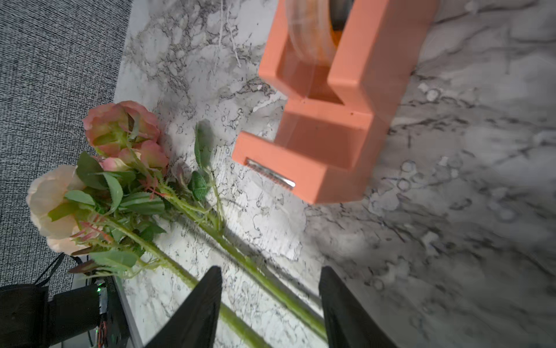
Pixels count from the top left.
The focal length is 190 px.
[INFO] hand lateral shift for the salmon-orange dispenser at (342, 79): 2 cm to the right
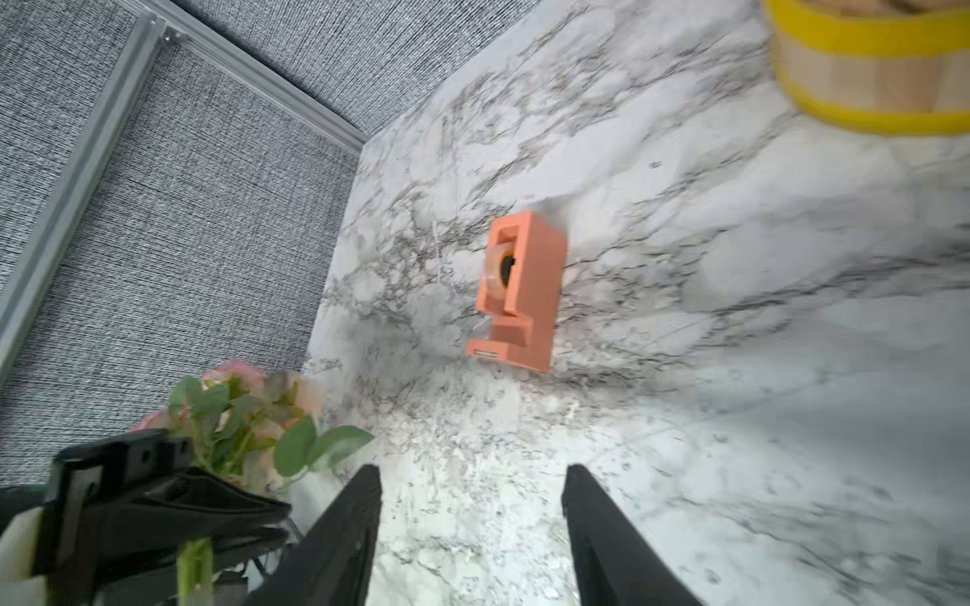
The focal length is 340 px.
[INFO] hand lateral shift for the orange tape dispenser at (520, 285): 3 cm to the right
